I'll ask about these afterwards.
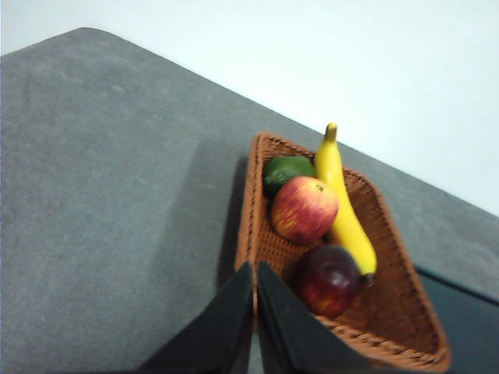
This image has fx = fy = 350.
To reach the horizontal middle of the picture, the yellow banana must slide left.
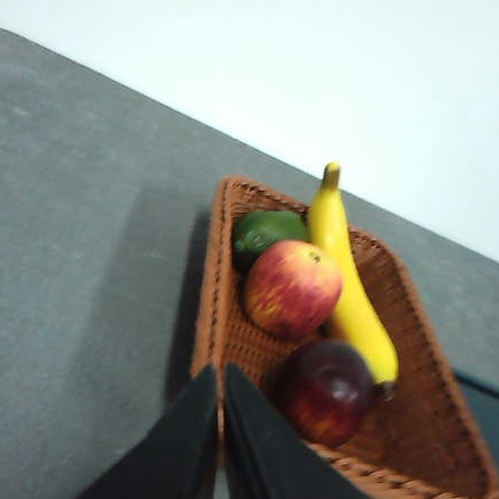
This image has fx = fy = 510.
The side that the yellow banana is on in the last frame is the right.
